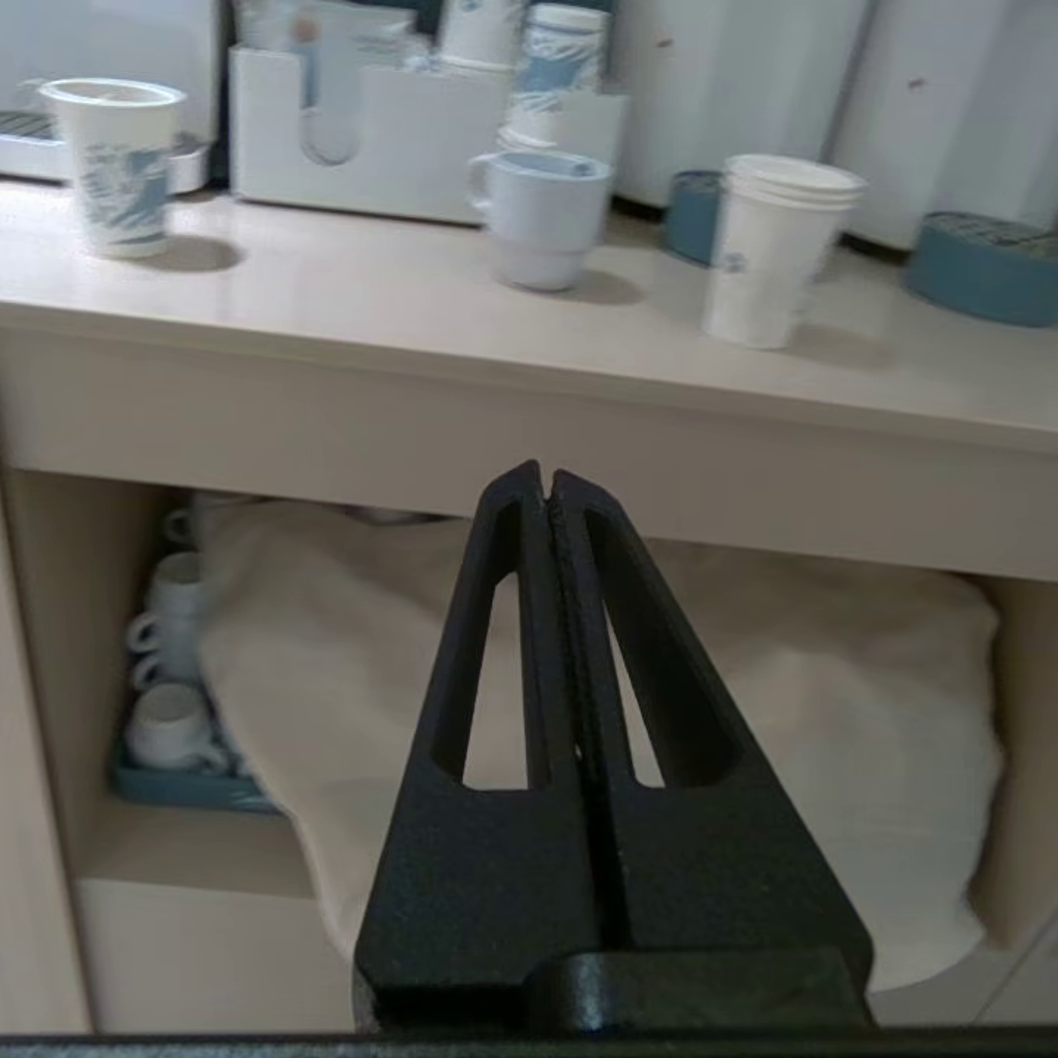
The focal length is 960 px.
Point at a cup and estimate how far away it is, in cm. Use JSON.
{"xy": [538, 188], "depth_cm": 58.5}
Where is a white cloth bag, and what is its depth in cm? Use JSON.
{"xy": [845, 641], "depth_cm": 81.3}
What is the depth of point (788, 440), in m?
0.55
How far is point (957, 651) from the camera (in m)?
0.85
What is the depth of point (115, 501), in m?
0.78
